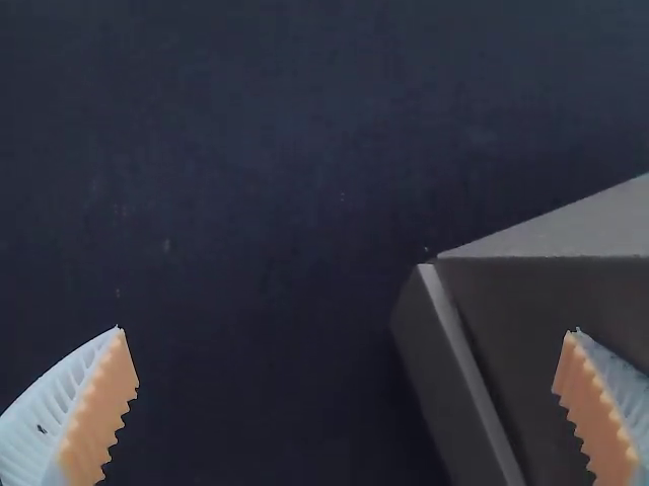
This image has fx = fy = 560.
- How far does the camera sit from the spot at column 231, row 70? (Unit: metres)
- About 0.318 m.
- Depth of the spot at column 492, row 25 from the viewer? (Unit: metres)
- 0.347 m or so.
- distance from the spot at column 231, row 70 to the spot at column 91, row 261? (Unit: metres)
- My estimate is 0.141 m.
- Camera distance of the spot at column 417, row 103? (Unit: metres)
- Approximately 0.317 m.
- dist the spot at column 404, row 255 to the spot at column 405, row 314? (Unit: metres)
- 0.061 m
- What's the distance from my viewpoint to the spot at column 405, row 314? (Unit: metres)
- It's roughly 0.228 m from the lens.
- is the spot at column 404, row 255 closer than 0.5 m to the camera
Yes or no?
- yes
- Check whether the distance from the camera to the spot at column 91, row 261 is below 0.5 m. Yes or no?
- yes
